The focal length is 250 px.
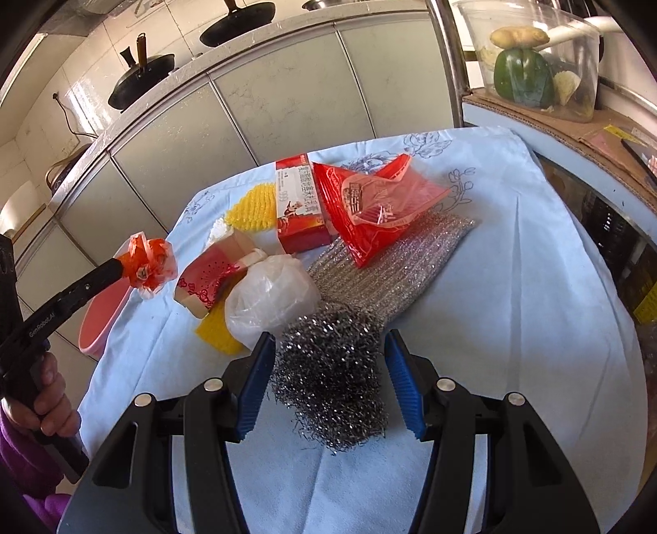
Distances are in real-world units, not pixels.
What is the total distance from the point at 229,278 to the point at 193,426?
6.06 inches

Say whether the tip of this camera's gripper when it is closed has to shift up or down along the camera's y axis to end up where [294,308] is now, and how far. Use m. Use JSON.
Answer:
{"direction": "up", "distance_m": 0.019}

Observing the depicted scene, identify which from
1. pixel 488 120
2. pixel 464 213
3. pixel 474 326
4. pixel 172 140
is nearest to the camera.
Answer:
pixel 474 326

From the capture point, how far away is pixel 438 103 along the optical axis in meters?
0.72

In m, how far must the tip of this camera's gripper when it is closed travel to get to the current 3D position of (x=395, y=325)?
0.04

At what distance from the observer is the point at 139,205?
2.119ft

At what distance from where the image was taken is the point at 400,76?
0.63 metres

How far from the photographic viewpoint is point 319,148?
744 mm

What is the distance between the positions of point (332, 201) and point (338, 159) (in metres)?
0.14

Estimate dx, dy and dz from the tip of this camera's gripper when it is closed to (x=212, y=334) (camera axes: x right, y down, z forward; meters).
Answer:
(-0.090, 0.011, 0.044)

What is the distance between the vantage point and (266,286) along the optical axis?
125mm

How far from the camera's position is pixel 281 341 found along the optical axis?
0.11m

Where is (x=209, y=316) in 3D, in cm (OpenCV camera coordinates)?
(-9.7, 3.7, 18.7)

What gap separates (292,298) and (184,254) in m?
0.25

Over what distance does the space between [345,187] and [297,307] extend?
0.308 ft

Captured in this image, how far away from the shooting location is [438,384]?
75 millimetres

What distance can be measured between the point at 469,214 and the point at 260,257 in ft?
0.57

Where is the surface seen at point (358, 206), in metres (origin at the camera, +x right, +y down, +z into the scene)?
(0.018, -0.041, 0.157)

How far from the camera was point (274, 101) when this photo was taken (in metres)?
0.60

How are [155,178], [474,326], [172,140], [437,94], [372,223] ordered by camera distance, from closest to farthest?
1. [474,326]
2. [372,223]
3. [172,140]
4. [155,178]
5. [437,94]

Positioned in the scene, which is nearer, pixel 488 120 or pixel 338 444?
pixel 338 444

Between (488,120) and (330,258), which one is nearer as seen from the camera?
(330,258)

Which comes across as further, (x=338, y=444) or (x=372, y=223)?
(x=372, y=223)

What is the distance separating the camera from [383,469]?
9.4 cm

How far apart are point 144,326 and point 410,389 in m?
0.29

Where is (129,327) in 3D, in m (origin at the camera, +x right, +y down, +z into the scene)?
(-0.257, 0.073, 0.243)

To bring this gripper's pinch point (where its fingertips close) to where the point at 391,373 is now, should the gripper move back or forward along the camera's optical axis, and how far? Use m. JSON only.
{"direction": "back", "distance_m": 0.025}
